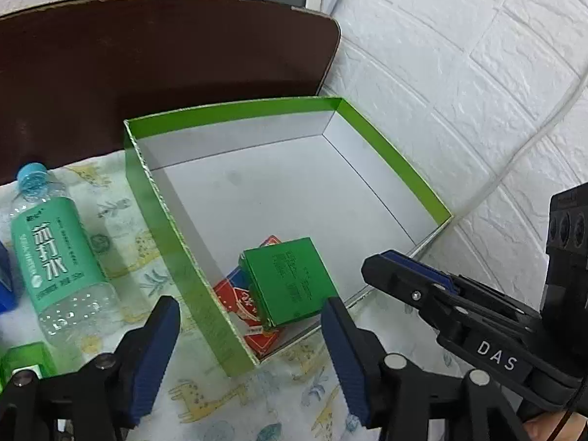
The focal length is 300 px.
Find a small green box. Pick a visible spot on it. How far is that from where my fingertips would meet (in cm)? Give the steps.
Where the fingertips would meet: at (253, 305), depth: about 13.1 cm
Small green box: at (290, 278), depth: about 21.2 cm
Ahead = object depth - fingertip depth = 21.2 - 13.1 = 8.1 cm
Right of the fingertips: about 2.6 cm
Down from the fingertips: about 0.2 cm
Total distance = sqrt(ahead^2 + right^2 + down^2) = sqrt(8.1^2 + 2.6^2 + 0.2^2) = 8.5 cm
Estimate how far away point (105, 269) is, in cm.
21.5
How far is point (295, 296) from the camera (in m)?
0.205
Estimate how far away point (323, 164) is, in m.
0.366
